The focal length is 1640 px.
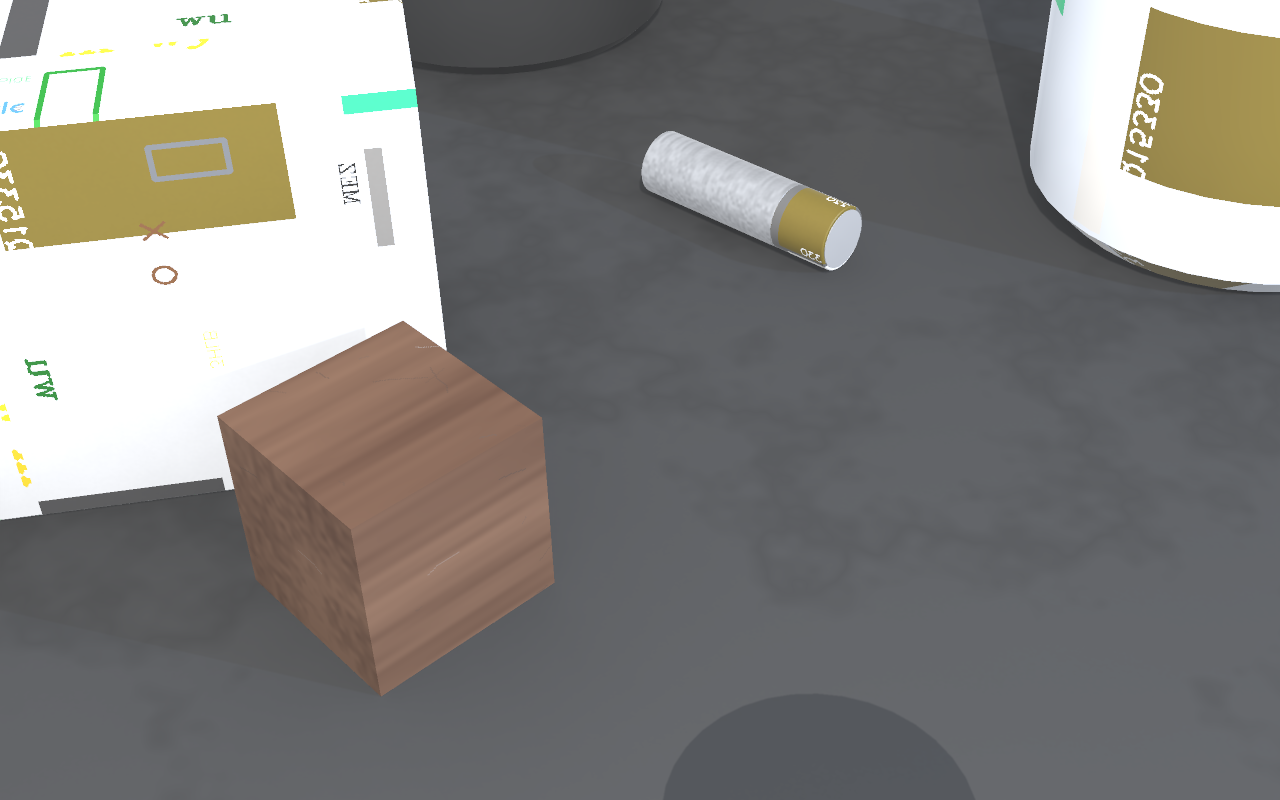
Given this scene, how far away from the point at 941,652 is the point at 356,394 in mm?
101

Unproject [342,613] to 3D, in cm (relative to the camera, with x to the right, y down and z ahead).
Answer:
(-4.6, 3.3, 25.2)

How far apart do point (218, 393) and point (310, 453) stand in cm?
4.1

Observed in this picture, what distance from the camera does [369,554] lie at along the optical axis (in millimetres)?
238

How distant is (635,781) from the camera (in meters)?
0.242

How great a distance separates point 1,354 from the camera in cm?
26.7

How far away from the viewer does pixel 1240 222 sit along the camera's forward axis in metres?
0.319

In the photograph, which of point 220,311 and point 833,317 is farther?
point 833,317

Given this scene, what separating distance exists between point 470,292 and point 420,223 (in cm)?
7.5

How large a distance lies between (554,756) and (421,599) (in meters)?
0.031

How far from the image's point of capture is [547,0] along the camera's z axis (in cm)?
40.2

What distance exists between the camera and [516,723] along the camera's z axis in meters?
0.251

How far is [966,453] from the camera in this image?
0.977ft

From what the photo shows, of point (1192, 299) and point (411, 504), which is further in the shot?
point (1192, 299)

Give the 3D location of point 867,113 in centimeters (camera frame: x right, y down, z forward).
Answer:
(5.5, -6.9, 39.6)

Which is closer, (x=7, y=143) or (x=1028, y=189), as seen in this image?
(x=7, y=143)

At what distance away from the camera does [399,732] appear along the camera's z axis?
250 mm

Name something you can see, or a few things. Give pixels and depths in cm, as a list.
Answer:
- battery (752,200): 34.5 cm
